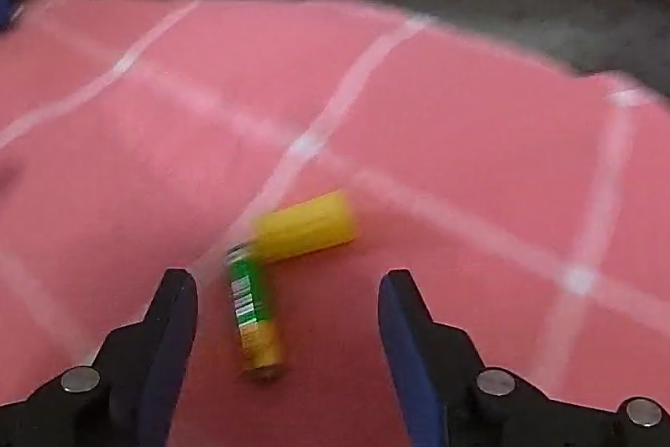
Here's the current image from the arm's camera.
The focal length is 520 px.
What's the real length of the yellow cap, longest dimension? Roughly 0.033 m at its longest.
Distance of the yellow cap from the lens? I'd say 0.152 m.
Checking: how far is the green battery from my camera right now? Around 0.137 m.
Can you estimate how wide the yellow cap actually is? About 0.016 m.
